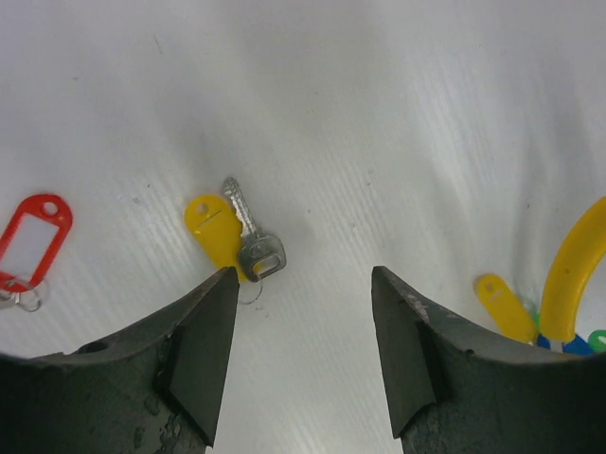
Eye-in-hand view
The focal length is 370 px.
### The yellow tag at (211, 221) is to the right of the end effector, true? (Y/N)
N.

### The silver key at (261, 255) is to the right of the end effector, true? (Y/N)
N.

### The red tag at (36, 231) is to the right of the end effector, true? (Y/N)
N.

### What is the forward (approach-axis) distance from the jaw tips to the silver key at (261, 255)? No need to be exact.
It's 3 cm.

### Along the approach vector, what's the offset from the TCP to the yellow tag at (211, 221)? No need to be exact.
Approx. 4 cm.

